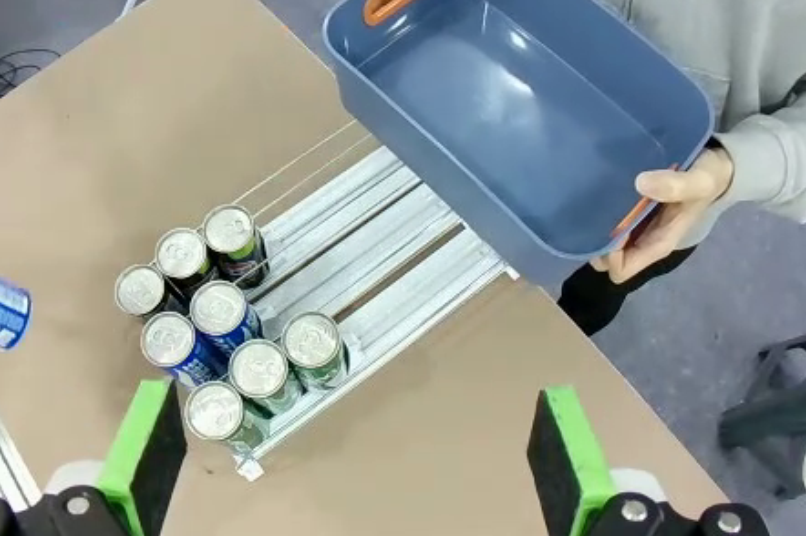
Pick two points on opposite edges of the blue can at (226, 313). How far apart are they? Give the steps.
Physical size ≈ 5.0 cm
Opposite edges: (201, 332), (246, 300)
Apparent size = √((246 - 201)² + (332 - 300)²) = 55 px
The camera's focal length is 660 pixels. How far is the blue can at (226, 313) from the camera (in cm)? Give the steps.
Depth = focal length × physical size / apparent size = 660 × 5.0 / 55 = 60.0 cm
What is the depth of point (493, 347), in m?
0.692
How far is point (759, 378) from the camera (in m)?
1.451
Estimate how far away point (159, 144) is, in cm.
83.1
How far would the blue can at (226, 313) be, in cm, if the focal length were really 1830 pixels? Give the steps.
Depth = focal length × physical size / apparent size = 1830 × 5.0 / 55 = 166.4 cm
